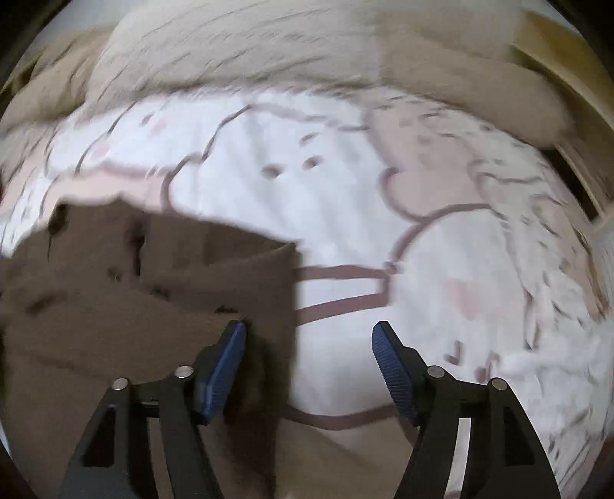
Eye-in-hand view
I'd like the distance from the camera to the point at (354, 437). Looks like 121 millimeters.
depth from camera for the point at (175, 235) Somewhere near 166 millimeters.
closer one? the point at (373, 276) / the point at (362, 195) Looks like the point at (373, 276).
From this vantage point, how far off is the point at (173, 347)? It's roughly 125 millimeters from the lens.
Under 100 millimeters from the camera, the point at (209, 132)? (Y/N) N
Distance of the point at (139, 157) from the lens? Maybe 228 millimeters.
